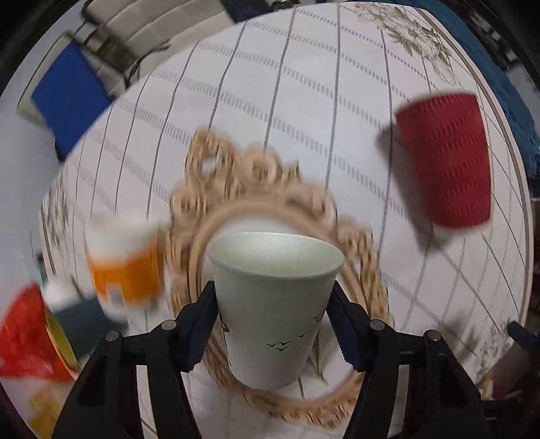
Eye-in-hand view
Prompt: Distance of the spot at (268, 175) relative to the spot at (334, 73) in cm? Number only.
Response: 12.9

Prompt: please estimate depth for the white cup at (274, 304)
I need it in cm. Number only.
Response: 7.9

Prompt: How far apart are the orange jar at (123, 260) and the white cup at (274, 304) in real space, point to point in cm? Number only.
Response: 12.7

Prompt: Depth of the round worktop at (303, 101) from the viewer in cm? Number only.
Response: 16.5

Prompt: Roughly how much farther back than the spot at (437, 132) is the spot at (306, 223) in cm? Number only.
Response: 7.6

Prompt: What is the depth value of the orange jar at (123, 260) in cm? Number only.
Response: 13.0

